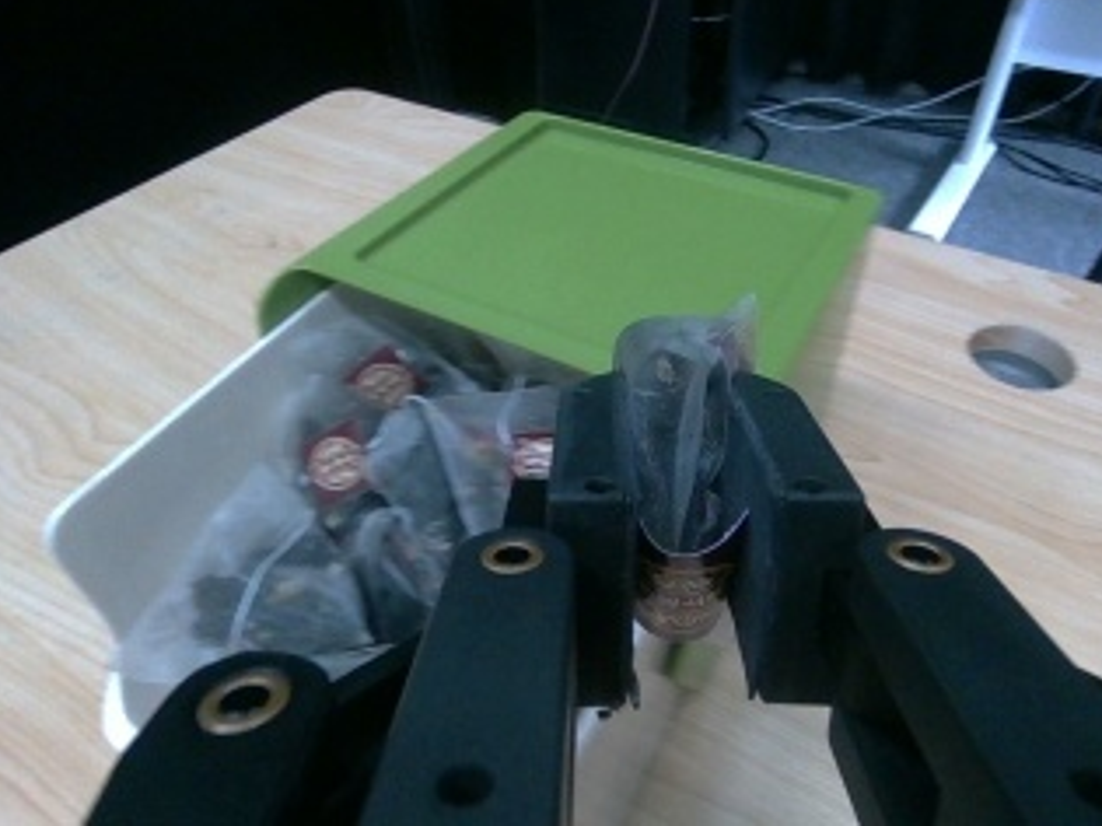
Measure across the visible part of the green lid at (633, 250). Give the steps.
Real size ≈ 14.2 cm
Opposite edges: (368, 215), (840, 278)
Apparent size = √((840 − 368)² + (278 − 215)²) = 476 px
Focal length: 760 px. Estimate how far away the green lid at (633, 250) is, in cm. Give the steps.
Depth = focal length × real size / apparent size = 760 × 14.2 / 476 = 22.7 cm
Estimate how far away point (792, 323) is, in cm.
19.4
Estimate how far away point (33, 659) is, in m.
0.271
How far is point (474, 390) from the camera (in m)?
0.235
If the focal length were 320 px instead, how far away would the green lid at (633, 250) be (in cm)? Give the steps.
Depth = focal length × real size / apparent size = 320 × 14.2 / 476 = 9.5 cm
